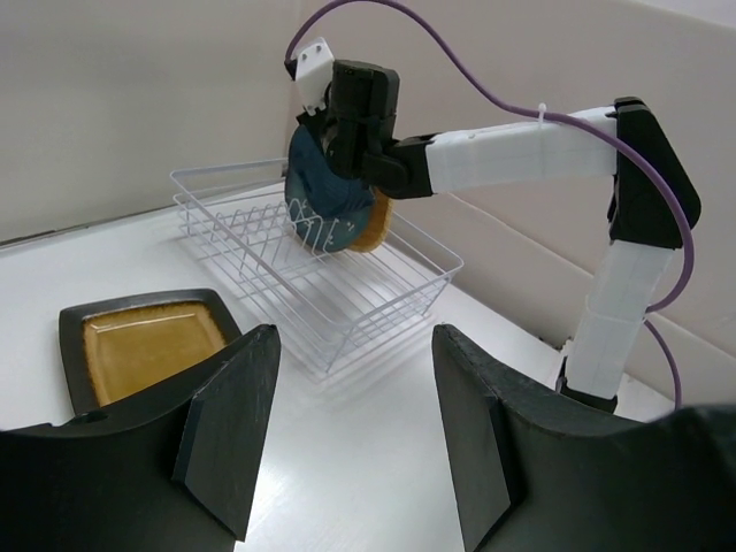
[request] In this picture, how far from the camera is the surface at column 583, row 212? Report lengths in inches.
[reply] 30.0in
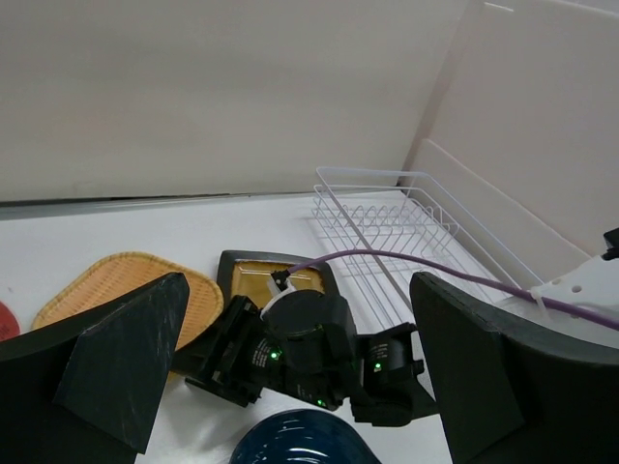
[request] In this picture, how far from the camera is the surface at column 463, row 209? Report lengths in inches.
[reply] 37.2in
